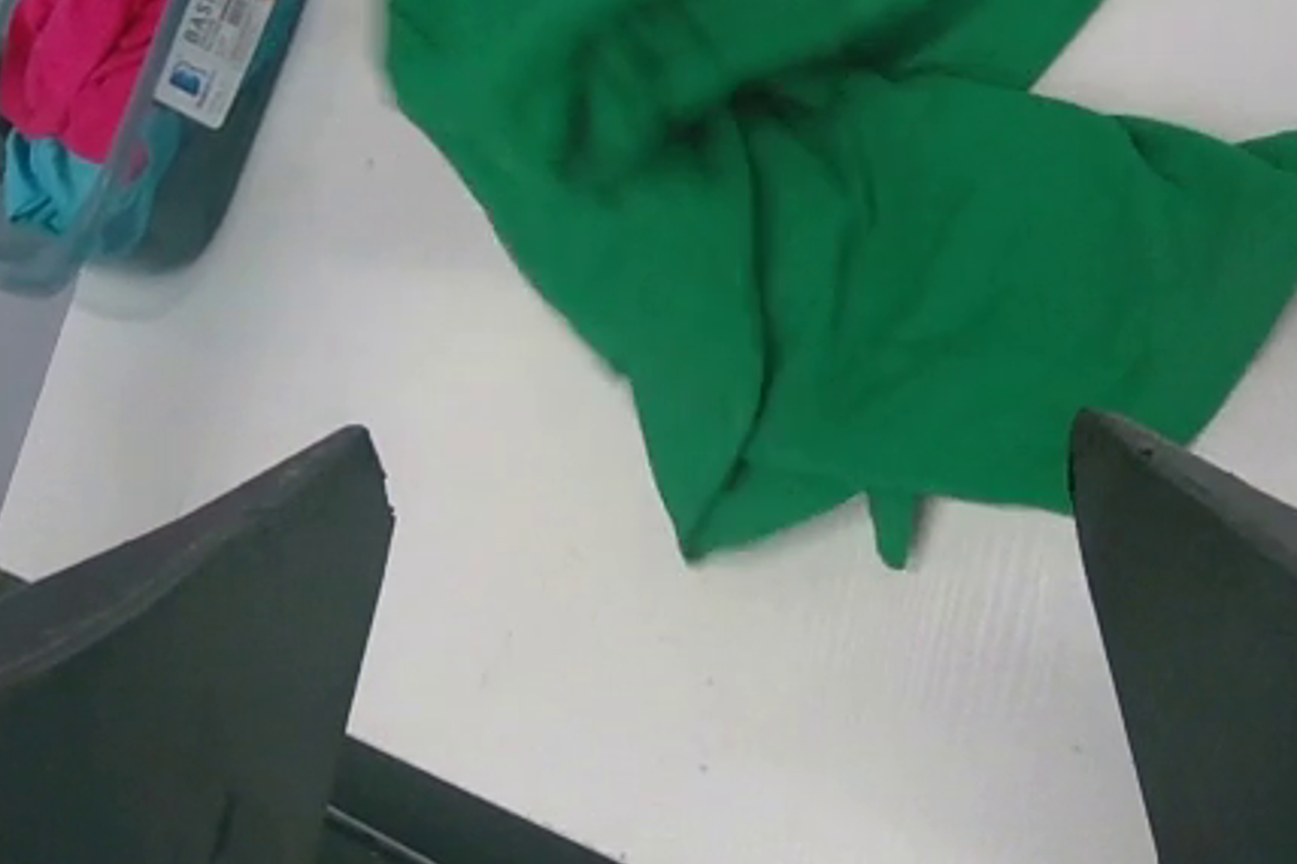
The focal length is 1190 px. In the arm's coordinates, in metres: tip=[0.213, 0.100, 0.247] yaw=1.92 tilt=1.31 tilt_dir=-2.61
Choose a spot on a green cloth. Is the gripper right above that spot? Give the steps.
Green cloth: at (725, 74)
Spot straight below the gripper: (1214, 628)
Error right in the picture: about -0.129 m
Error up in the picture: about 0.197 m
Picture right, in the arm's axes = (cos(yaw), sin(yaw)) = (cos(1.92), sin(1.92)) = (-0.342, 0.940)
Picture up, in the arm's axes = (-sin(yaw), cos(yaw)) = (-0.940, -0.342)
Move = error right * picture right + error up * picture up = -0.129 * (-0.342, 0.940) + 0.197 * (-0.940, -0.342) = (-0.141, -0.189) m
New position = tip + move = (0.213, 0.100) + (-0.141, -0.189) = (0.072, -0.089) m
Distance to move = sqrt((-0.141)^2 + (-0.189)^2) = 0.236 m
Lined up (within 0.02 m)? 0.236 >= 0.02, so no
